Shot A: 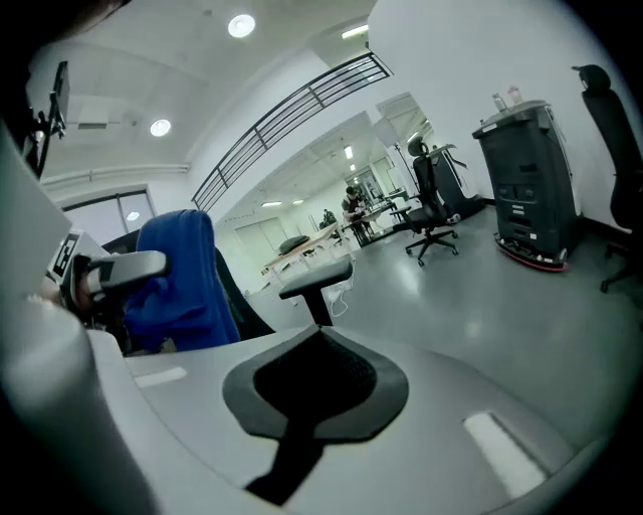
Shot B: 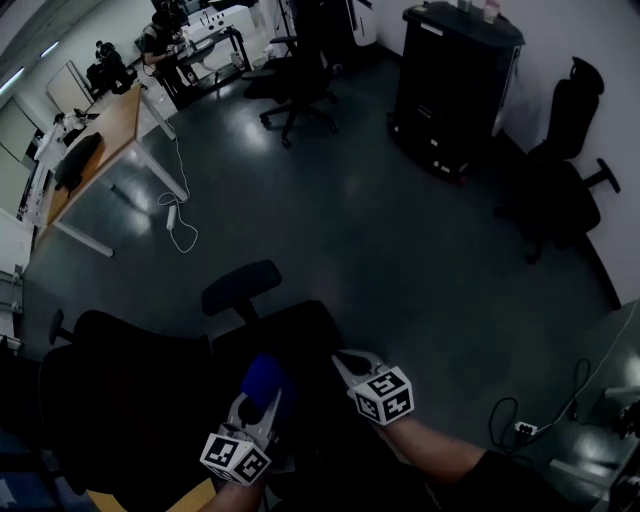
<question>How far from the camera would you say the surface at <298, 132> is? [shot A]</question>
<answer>About 2.60m</answer>
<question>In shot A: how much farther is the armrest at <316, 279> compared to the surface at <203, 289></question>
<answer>About 0.25m</answer>
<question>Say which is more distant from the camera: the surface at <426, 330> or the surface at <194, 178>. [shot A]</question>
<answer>The surface at <194, 178></answer>
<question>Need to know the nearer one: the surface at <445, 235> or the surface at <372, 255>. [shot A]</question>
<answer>The surface at <445, 235></answer>
